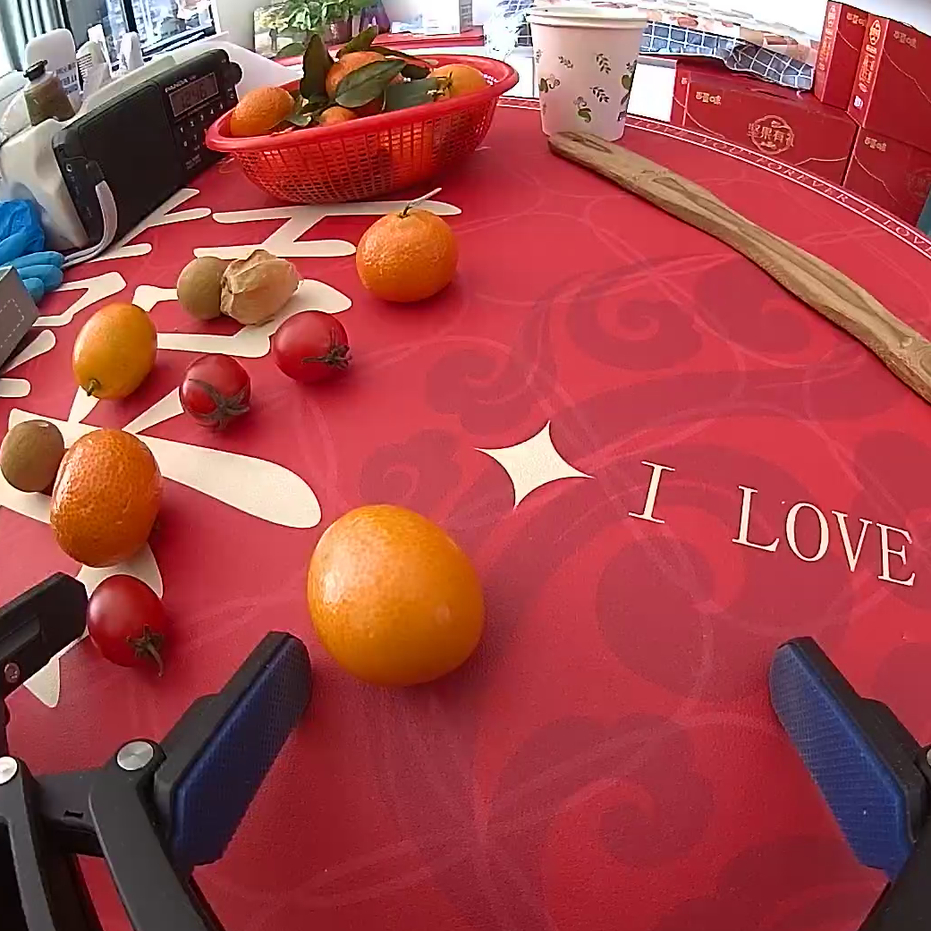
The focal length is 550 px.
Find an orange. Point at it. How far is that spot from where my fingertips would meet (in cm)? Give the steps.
Where the fingertips would meet: at (541, 632), depth ≈ 12.9 cm
Orange: at (395, 594), depth ≈ 9.4 cm
Ahead = object depth - fingertip depth = 9.4 - 12.9 = -3.5 cm
Right of the fingertips ≈ -2.6 cm
Down from the fingertips ≈ -1.6 cm
Distance = sqrt(ahead^2 + right^2 + down^2) = sqrt((-3.5)^2 + (-2.6)^2 + (-1.6)^2) = 4.6 cm
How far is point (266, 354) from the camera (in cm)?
17.5
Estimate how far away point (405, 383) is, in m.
0.164
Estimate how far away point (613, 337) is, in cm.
17.7
